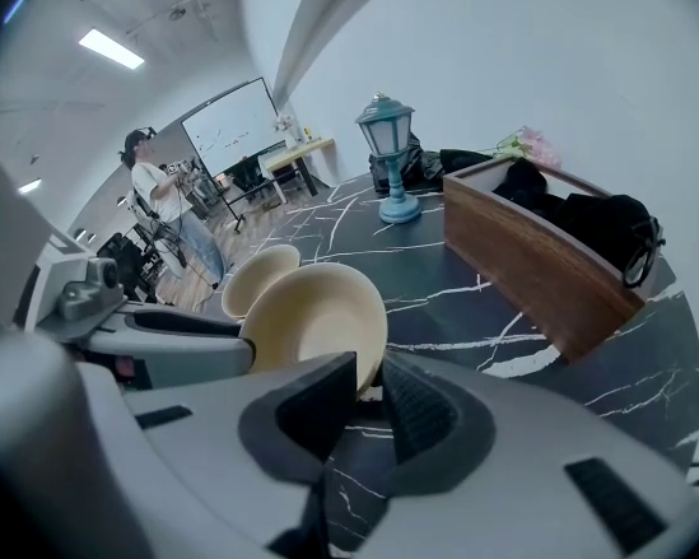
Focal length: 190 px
camera to point (208, 330) distance pls

14.1 cm

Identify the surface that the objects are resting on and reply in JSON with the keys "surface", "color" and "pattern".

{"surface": "tabletop", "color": "black", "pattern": "white marble veins"}

Under 500 cm from the camera, point (260, 159)?

yes

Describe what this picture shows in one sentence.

A gripper's jaws are at the edge of a cream bowl on a dark marbled table, with another bowl, a small lantern-style lamp and a wooden box of black items nearby, and a person standing in the background.

Are the camera and the tilted bowl at (313, 317) separated by more than 26 cm?

no

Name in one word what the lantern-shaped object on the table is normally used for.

Lighting

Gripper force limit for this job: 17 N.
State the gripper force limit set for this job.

17 N

